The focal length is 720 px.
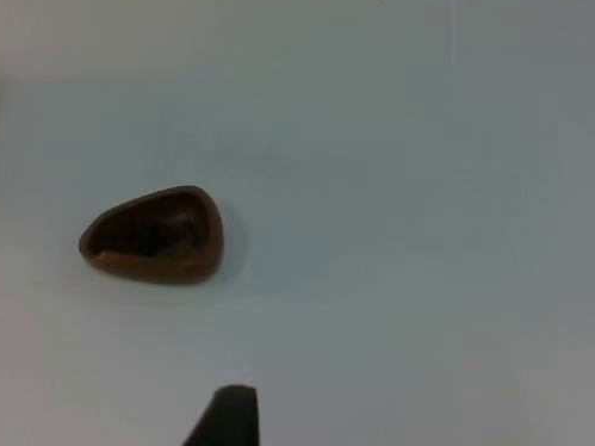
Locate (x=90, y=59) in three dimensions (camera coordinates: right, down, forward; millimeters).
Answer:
(-184, -146, 650)

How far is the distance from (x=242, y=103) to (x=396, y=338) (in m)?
0.257

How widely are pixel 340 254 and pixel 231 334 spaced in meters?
0.097

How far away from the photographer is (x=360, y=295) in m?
0.477

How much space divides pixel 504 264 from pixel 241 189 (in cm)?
19.6

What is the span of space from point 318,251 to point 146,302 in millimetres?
122

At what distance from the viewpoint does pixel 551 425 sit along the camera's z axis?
416 millimetres

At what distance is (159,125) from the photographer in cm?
59.0

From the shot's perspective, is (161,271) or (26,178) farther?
(26,178)

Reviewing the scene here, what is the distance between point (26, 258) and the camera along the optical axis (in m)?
0.496

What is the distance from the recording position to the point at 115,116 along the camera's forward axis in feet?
1.959

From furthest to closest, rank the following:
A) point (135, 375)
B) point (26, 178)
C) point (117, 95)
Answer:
point (117, 95)
point (26, 178)
point (135, 375)

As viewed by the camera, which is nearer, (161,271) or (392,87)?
(161,271)

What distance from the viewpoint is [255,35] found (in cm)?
67.8

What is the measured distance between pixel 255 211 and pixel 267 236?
0.026 meters

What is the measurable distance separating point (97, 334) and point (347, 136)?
253 millimetres

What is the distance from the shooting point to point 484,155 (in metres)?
0.570

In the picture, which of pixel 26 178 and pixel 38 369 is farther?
pixel 26 178

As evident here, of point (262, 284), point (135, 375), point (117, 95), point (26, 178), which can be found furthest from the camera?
point (117, 95)

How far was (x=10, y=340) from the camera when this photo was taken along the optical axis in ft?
1.481

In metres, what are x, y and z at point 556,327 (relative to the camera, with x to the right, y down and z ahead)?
(0.163, 0.066, 0.462)

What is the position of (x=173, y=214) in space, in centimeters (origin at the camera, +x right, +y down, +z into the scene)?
(-8.6, -0.6, 50.6)

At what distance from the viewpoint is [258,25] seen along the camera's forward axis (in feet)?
2.259
